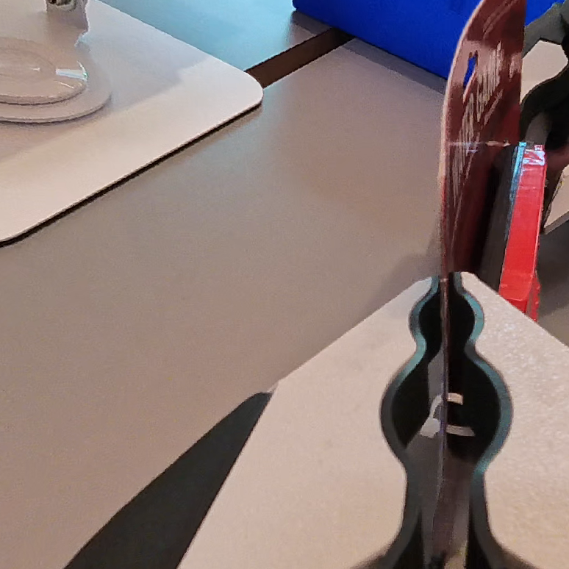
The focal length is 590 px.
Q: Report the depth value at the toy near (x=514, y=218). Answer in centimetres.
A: Approximately 17.9 cm
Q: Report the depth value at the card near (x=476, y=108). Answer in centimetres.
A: Approximately 17.3 cm
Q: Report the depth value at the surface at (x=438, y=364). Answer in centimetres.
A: Approximately 21.8 cm
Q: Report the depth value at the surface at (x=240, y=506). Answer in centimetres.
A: Approximately 7.8 cm
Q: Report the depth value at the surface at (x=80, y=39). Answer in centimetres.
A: Approximately 41.0 cm
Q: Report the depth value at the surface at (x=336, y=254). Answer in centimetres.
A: Approximately 30.4 cm
